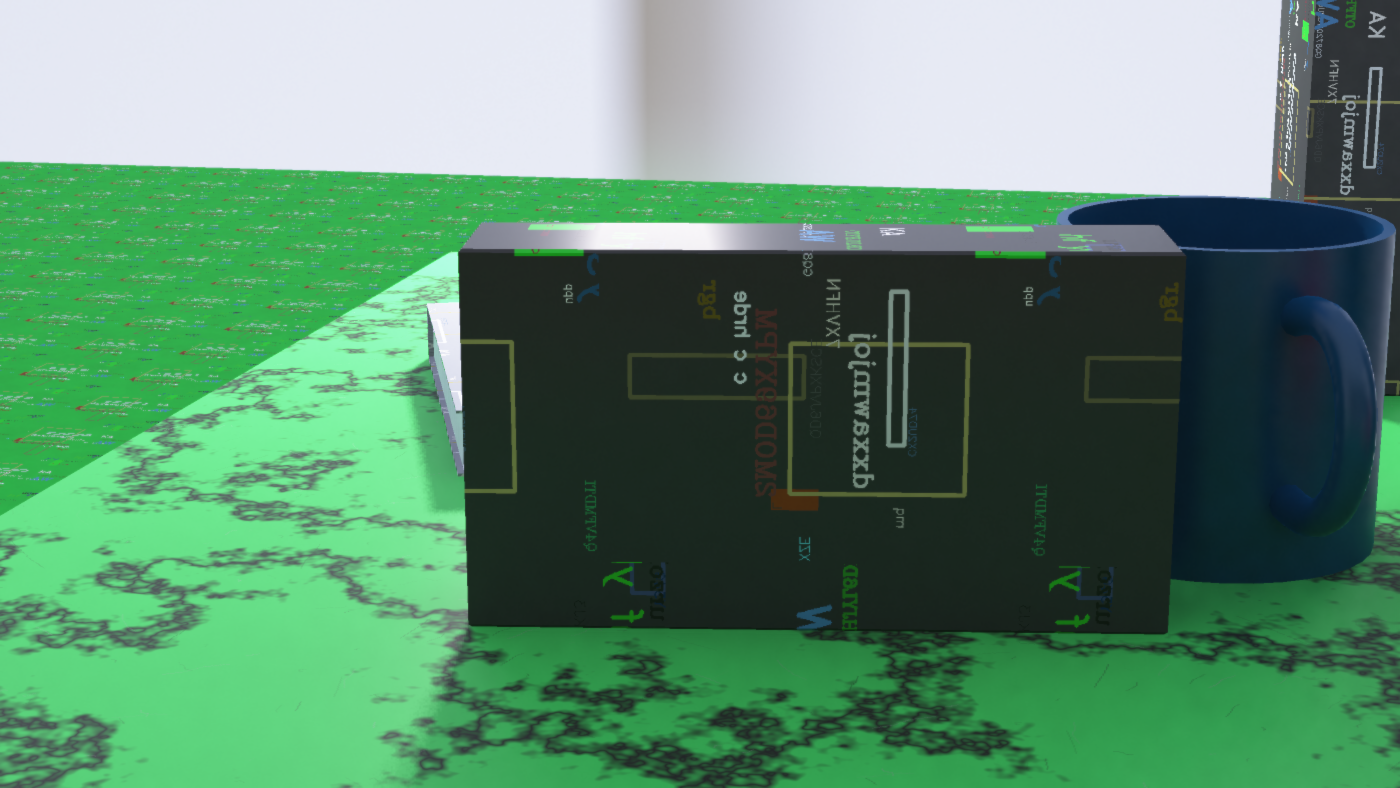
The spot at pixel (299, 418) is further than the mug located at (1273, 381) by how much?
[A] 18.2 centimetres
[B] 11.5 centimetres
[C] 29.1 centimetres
[A] 18.2 centimetres
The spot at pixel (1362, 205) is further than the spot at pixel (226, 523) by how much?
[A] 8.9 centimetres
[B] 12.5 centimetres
[B] 12.5 centimetres
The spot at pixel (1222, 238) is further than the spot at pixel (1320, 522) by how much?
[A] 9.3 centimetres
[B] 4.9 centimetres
[A] 9.3 centimetres
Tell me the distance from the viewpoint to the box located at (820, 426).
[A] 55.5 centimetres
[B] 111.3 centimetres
[A] 55.5 centimetres
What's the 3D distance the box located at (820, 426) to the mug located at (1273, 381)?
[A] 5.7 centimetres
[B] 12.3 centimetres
[B] 12.3 centimetres
